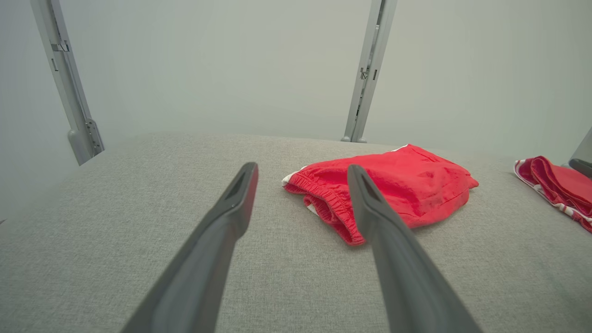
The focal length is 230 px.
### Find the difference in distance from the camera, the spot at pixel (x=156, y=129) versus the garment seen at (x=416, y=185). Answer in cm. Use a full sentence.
The spot at pixel (x=156, y=129) is farther from the camera than the garment seen at (x=416, y=185) by 58.0 cm.

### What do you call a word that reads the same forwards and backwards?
A palindrome

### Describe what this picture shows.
Two grey gripper fingers reach over a light grey surface with a crumpled red cloth item on it, another red cloth item at the right edge, and pale panels with metal posts behind.

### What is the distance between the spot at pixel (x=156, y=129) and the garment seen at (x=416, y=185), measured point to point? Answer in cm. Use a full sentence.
Measured point to point, the spot at pixel (x=156, y=129) and the garment seen at (x=416, y=185) are 91.3 cm apart.

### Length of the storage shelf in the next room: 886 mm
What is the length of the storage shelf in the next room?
886 mm

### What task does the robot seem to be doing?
It seems to be handling or folding clothes on a flat surface.

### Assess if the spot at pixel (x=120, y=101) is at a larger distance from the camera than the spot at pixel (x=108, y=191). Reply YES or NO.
YES

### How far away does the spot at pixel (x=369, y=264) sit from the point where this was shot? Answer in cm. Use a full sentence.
The estimated depth of the spot at pixel (x=369, y=264) from the camera is 24.0 cm.

